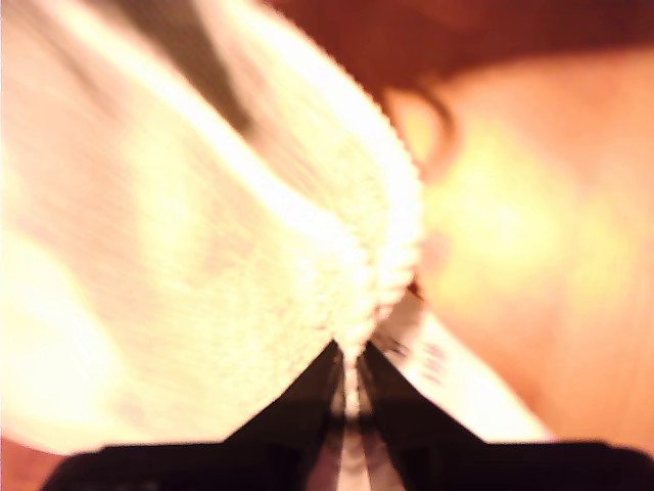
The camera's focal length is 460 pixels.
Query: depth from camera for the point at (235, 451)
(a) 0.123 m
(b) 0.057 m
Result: b
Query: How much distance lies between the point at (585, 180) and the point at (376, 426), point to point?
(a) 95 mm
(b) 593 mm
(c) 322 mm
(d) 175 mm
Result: d
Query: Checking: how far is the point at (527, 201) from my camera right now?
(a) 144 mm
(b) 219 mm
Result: b
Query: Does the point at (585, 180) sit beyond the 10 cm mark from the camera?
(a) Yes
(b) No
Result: a
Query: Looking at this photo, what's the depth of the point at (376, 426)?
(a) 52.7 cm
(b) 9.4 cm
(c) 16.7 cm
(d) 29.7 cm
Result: b
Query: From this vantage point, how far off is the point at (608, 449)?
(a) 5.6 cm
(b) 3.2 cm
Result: a
